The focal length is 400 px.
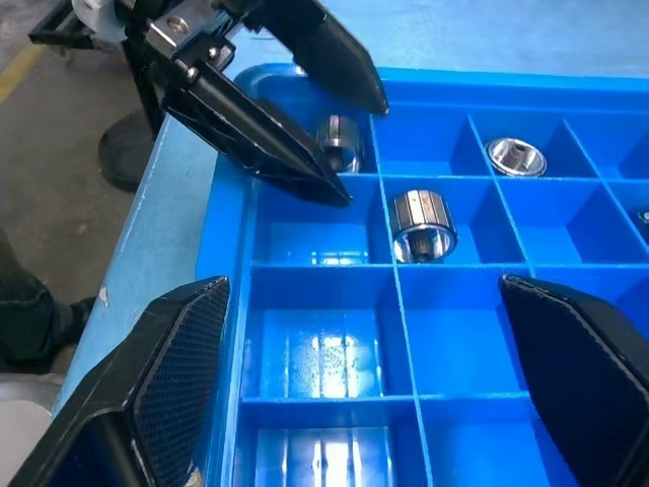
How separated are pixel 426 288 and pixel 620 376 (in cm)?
11.1

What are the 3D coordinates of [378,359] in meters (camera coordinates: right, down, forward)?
(0.024, 0.049, 0.171)

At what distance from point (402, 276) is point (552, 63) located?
1.020ft

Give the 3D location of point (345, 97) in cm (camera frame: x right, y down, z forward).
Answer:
(1.2, -7.3, 19.7)

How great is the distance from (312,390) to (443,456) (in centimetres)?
5.6

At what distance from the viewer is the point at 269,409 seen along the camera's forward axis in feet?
0.42

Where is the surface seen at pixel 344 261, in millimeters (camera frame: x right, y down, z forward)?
(11, 8, 199)

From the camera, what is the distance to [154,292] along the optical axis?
0.638 ft

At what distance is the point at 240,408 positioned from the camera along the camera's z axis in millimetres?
119

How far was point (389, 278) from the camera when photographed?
16.2 centimetres

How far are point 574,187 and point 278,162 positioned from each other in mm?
149

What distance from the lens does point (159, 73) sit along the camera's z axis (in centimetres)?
13.4

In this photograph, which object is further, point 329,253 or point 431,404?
point 329,253

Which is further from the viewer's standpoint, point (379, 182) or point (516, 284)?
point (379, 182)

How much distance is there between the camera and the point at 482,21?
1.293 feet

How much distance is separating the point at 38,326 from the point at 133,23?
87.7cm

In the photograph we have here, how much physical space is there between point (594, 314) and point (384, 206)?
112mm

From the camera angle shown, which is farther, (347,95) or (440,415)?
(347,95)

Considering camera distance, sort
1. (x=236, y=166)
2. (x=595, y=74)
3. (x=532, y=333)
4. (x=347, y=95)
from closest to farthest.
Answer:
(x=532, y=333) → (x=236, y=166) → (x=347, y=95) → (x=595, y=74)

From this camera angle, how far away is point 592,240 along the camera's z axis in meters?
0.20

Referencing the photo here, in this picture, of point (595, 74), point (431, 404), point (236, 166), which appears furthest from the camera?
point (595, 74)

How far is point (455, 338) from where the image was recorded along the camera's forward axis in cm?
18.0

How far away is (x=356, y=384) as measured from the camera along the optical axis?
0.17m
